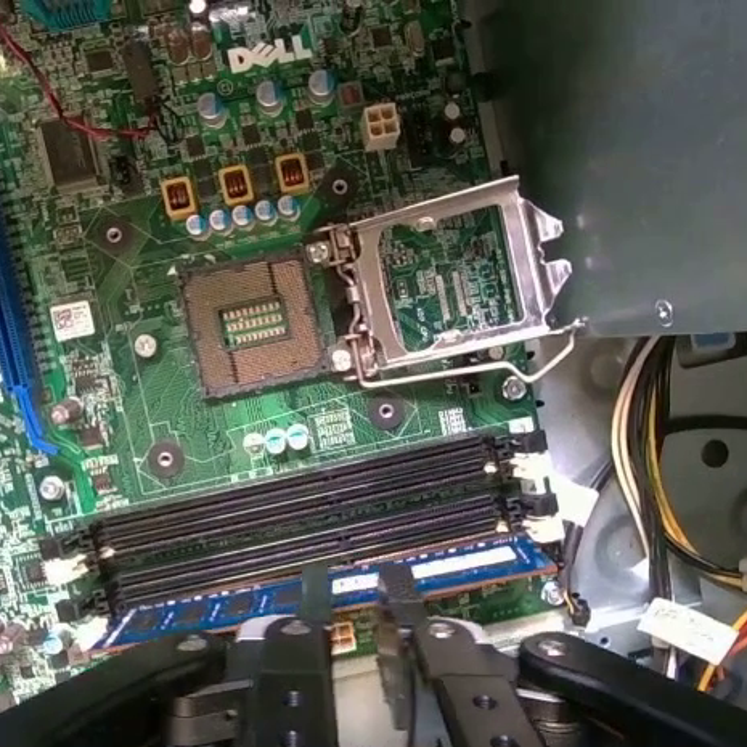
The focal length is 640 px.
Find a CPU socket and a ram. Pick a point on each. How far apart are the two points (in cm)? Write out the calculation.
CPU socket: pixel (254, 322), depth ≈ 20.9 cm
Ram: pixel (461, 564), depth ≈ 18.2 cm
Difference across the image ≈ 9.5 cm
Depth difference = 20.9 − 18.2 = 2.7 cm
Distance = √(difference across the image² + depth difference²) = √(9.5² + 2.7²) = 9.9 cm
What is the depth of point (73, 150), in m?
0.204
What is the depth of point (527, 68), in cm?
18.6
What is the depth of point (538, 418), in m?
0.224
